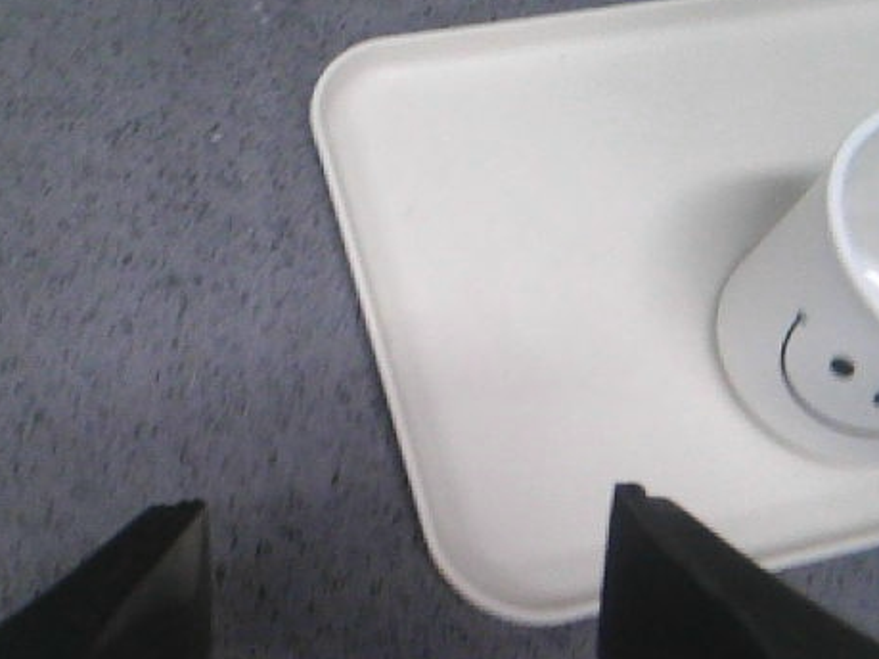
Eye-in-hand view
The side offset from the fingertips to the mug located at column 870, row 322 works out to 11.6 centimeters right.
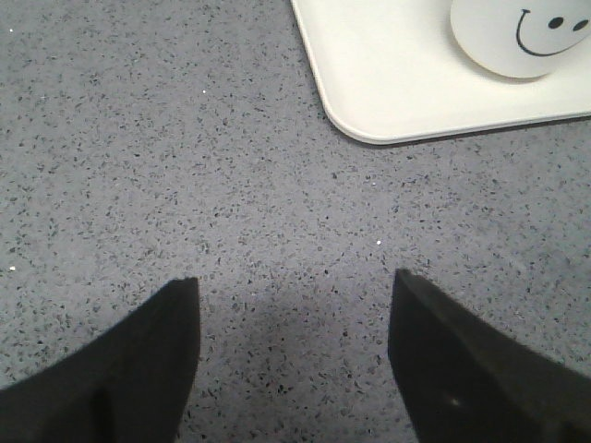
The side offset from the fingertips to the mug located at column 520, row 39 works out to 13.3 centimeters right.
